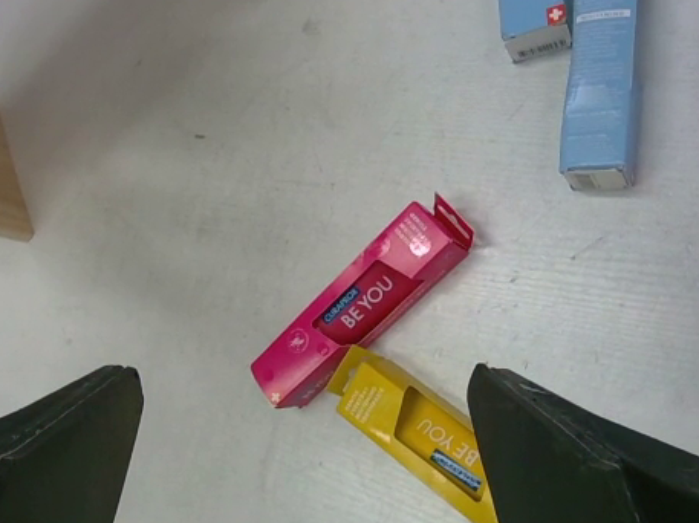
Is the fingertip distance to the yellow carton seen at (406, 418) shorter than 450 millimetres? Return a boolean. -> true
Horizontal alignment with the pink carton seen at (422, 242) requires moving which way, left or right? -> right
Still short of the pink carton seen at (422, 242) after the jaws advance 100 millimetres straight ahead? Return a boolean. -> true
